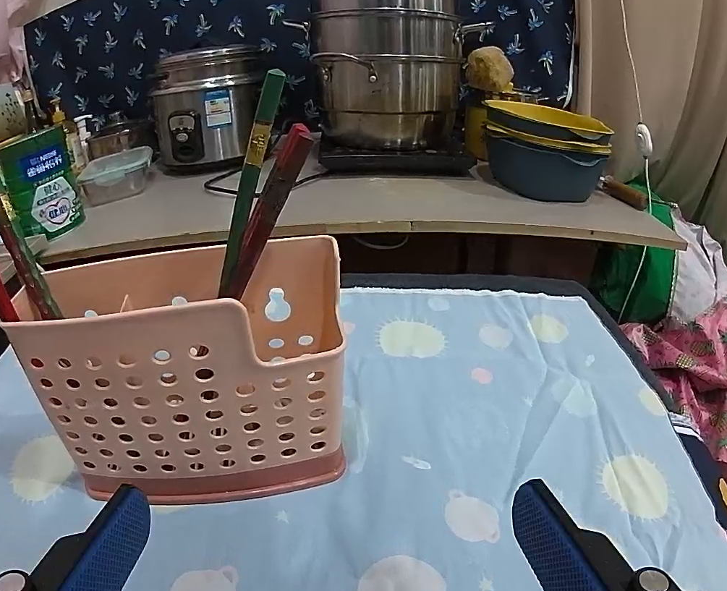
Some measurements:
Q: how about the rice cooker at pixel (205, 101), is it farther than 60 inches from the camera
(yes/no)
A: no
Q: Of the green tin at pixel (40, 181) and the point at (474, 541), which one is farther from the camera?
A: the green tin at pixel (40, 181)
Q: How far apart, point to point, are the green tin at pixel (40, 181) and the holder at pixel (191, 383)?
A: 24.0 inches
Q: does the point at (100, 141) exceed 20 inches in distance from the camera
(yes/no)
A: yes
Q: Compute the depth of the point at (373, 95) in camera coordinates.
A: 28.3 inches
